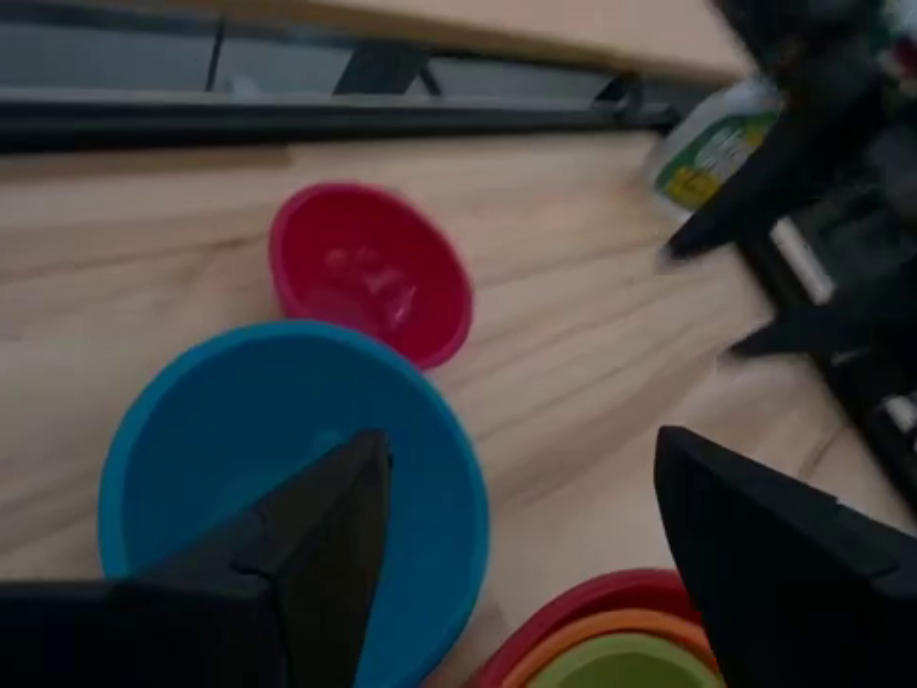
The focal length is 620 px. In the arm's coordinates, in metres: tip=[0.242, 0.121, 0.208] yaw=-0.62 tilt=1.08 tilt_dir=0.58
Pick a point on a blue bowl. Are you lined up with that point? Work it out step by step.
Blue bowl: pixel (270, 392)
Going straight down, the gripper lands at: (213, 641)
Error right in the picture ≈ -0.008 m (measured in the arm's xy plane; from this camera angle, the point appears right of the landing spot)
Error up in the picture ≈ 0.096 m
Picture right, in the arm's axes = (cos(yaw), sin(yaw)) = (cos(-0.62), sin(-0.62)) = (0.814, -0.581)
Picture up, in the arm's axes = (-sin(yaw), cos(yaw)) = (0.581, 0.814)
Move = error right × picture right + error up × picture up = -0.008 × (0.814, -0.581) + 0.096 × (0.581, 0.814) = (0.049, 0.083) m
New position = tip + move = (0.242, 0.121) + (0.049, 0.083) = (0.291, 0.204) m
Length of the move = √(0.049² + 0.083²) = 0.096 m
Lined up (within 0.02 m)? 0.096 ≥ 0.02, so no
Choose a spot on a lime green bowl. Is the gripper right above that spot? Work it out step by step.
Lime green bowl: pixel (635, 660)
Going straight down, the gripper lands at: (213, 641)
Error right in the picture ≈ 0.150 m
Error up in the picture ≈ -0.005 m
Picture right, in the arm's axes = (cos(yaw), sin(yaw)) = (cos(-0.62), sin(-0.62)) = (0.814, -0.581)
Picture up, in the arm's axes = (-sin(yaw), cos(yaw)) = (0.581, 0.814)
Move = error right × picture right + error up × picture up = 0.150 × (0.814, -0.581) + (-0.005) × (0.581, 0.814) = (0.119, -0.091) m
New position = tip + move = (0.242, 0.121) + (0.119, -0.091) = (0.361, 0.030) m
Length of the move = √(0.119² + (-0.091)²) = 0.150 m
Lined up (within 0.02 m)? 0.150 ≥ 0.02, so no
